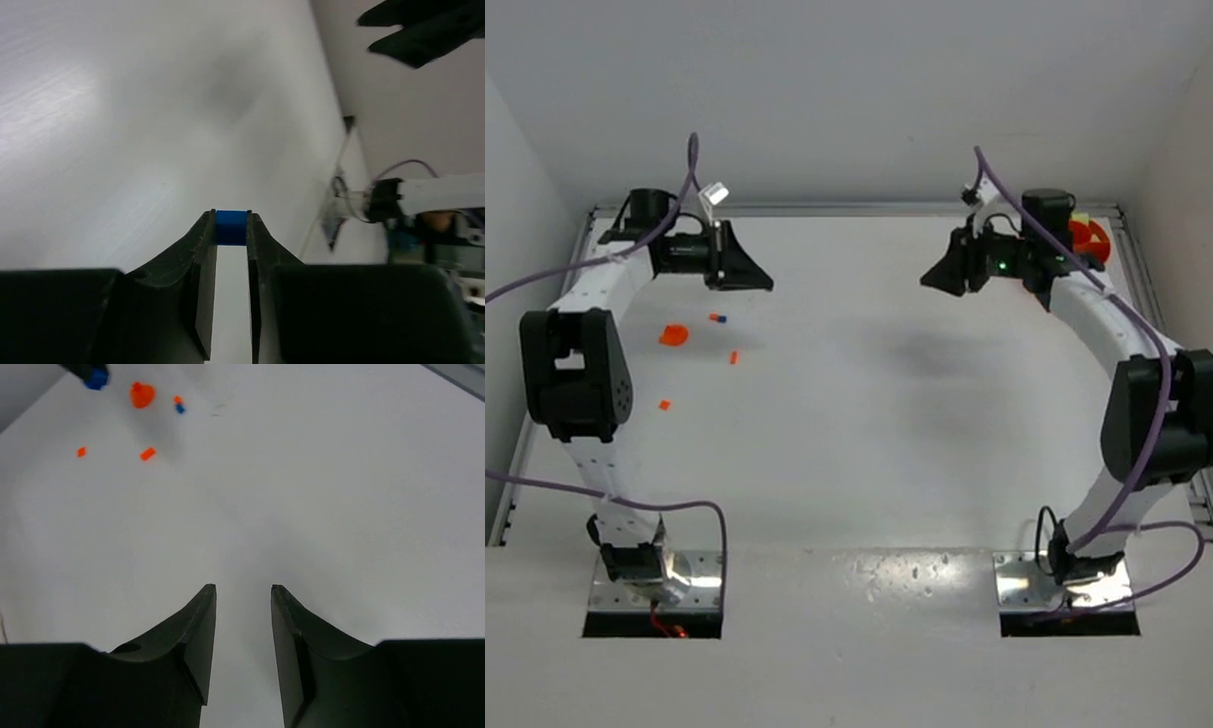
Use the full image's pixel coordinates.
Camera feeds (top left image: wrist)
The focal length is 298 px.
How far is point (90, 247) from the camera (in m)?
0.266
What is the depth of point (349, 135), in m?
0.867
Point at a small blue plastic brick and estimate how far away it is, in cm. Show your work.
Position in the image: (231, 230)
Opposite edges: (231, 245), (232, 211)
Span in pixels = √((232 - 231)² + (245 - 211)²) = 34 px
Actual span ≈ 1.7 cm
Distance = focal length · actual span / span in pixels = 298 · 1.7 / 34 = 14.9 cm
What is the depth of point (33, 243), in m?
0.231
